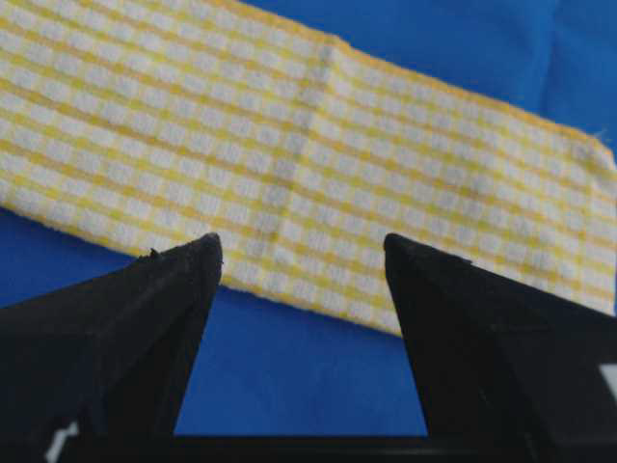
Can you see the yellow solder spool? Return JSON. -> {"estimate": false}
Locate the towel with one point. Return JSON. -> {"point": [308, 164]}
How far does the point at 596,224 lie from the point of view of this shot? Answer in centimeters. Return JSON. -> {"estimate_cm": 31.0}
